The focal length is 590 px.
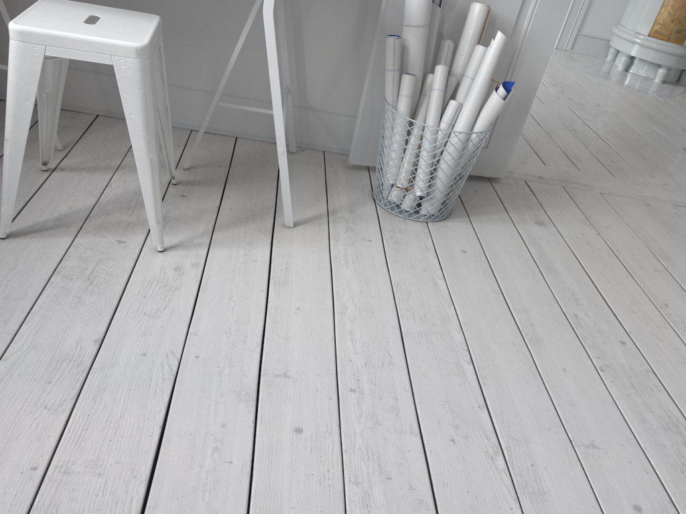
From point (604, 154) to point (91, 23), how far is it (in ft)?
8.14

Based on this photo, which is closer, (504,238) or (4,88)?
(504,238)

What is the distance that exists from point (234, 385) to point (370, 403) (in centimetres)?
29

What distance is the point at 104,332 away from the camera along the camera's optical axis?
132cm

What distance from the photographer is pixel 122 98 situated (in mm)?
1401

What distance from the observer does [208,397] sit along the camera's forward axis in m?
1.22

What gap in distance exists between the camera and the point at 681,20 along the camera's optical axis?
15.0 feet

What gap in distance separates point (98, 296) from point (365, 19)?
1357mm

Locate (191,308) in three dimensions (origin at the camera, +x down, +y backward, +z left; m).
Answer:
(0.13, -1.44, 0.37)

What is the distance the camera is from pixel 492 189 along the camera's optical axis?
94.0 inches

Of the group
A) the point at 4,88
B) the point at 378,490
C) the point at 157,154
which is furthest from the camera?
the point at 4,88

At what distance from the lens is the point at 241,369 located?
1.30 meters

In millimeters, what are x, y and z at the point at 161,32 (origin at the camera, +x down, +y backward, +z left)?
(-587, -1565, 479)

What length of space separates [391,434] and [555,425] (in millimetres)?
395

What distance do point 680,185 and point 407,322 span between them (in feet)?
6.69

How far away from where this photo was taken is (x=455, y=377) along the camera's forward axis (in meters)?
1.42

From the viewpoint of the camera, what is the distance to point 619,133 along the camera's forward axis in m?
3.40

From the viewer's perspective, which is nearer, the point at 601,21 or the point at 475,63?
the point at 475,63

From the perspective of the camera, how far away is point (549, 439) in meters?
1.30

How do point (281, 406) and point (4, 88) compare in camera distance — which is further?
point (4, 88)

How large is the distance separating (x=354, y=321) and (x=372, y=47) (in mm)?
1036

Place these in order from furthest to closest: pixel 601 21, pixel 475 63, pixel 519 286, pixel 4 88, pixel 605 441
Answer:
1. pixel 601 21
2. pixel 4 88
3. pixel 475 63
4. pixel 519 286
5. pixel 605 441

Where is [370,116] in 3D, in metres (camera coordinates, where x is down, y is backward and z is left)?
(-0.51, -2.17, -0.10)
